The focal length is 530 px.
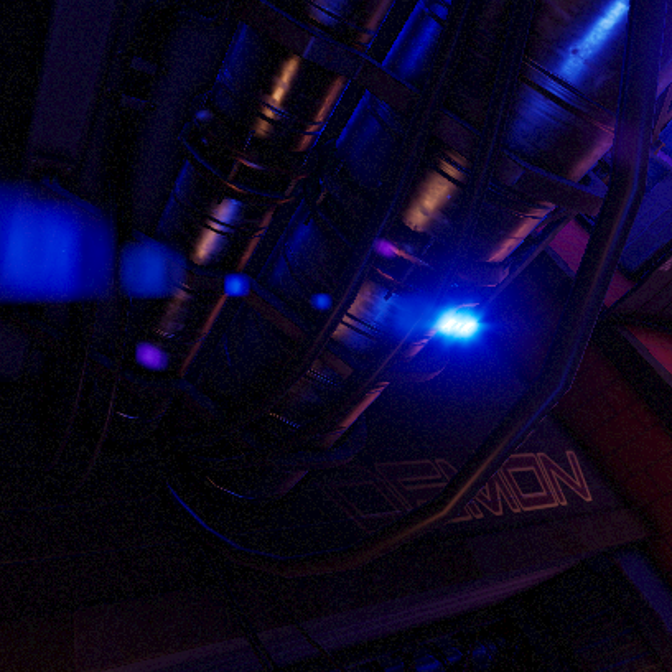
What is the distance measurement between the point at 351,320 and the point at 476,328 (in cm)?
939

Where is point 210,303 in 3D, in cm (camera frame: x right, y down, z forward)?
(-115, -30, 463)

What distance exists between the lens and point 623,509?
1013cm

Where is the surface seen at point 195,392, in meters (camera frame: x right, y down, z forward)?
(-1.44, 0.56, 5.27)

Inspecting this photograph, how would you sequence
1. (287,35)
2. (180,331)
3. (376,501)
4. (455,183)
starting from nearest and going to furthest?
(287,35) → (455,183) → (180,331) → (376,501)

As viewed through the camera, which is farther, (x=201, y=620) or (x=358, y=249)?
(x=201, y=620)

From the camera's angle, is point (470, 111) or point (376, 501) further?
point (376, 501)

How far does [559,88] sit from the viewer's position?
3.15 m

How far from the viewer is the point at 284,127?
3.52m

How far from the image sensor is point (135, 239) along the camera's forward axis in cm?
399

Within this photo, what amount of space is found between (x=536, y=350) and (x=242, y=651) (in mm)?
8782

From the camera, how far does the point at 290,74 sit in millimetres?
3267

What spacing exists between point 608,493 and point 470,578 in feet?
15.4

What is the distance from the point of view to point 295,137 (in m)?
3.62

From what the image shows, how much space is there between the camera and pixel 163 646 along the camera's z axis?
4730 millimetres

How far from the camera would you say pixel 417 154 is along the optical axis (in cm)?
329

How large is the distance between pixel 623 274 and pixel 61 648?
48.1 ft

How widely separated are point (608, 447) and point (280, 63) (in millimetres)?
10204

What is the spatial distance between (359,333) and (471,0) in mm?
2461

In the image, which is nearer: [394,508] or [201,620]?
[201,620]

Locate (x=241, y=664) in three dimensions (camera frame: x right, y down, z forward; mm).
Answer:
(-1196, 3969, 6681)

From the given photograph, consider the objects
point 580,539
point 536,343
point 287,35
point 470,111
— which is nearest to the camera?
point 287,35

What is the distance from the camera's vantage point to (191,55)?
12.5ft
